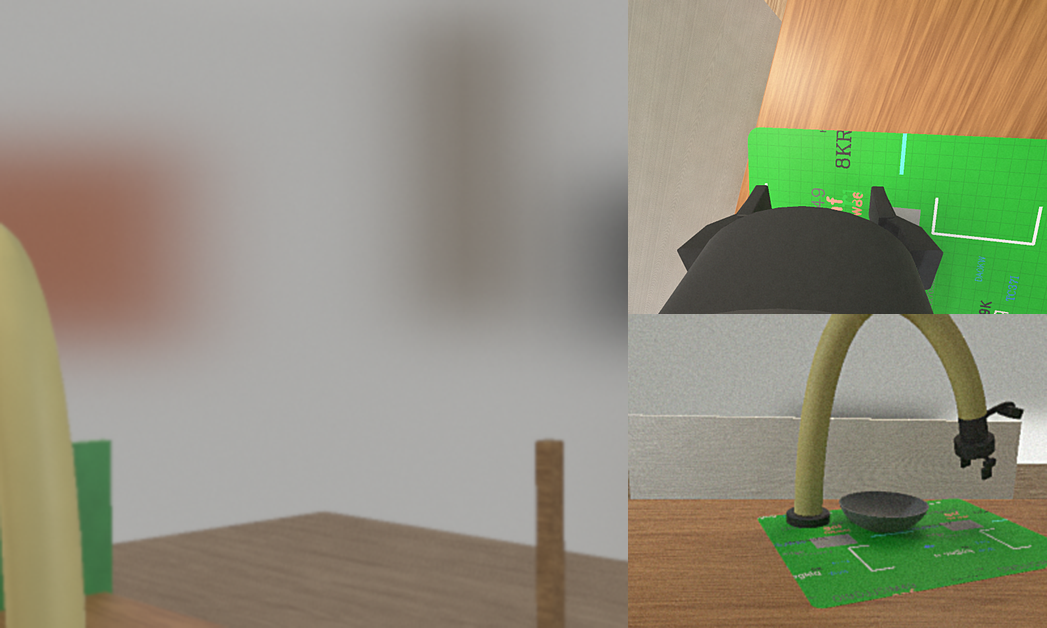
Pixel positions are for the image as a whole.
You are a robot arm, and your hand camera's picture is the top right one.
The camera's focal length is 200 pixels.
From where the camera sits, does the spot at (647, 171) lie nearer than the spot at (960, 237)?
No.
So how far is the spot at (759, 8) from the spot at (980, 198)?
76.2 cm.
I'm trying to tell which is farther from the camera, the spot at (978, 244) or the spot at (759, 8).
The spot at (759, 8).
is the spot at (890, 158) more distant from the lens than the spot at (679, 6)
No.
